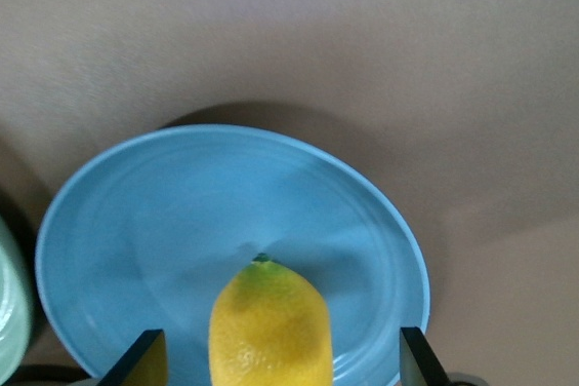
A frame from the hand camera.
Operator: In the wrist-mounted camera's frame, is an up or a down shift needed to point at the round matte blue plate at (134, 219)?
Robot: up
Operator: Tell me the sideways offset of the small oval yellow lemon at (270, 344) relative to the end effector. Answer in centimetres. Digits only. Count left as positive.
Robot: +0.7
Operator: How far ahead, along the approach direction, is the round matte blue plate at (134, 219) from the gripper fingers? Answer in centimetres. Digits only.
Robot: 4.9
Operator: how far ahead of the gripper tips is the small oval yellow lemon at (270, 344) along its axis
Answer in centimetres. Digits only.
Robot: 1.5
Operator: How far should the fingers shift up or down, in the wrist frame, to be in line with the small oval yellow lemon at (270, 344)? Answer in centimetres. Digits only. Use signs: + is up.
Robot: -1.3
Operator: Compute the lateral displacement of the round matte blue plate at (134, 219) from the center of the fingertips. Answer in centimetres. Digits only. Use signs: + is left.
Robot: +8.1
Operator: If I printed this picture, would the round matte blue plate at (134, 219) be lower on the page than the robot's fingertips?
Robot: no
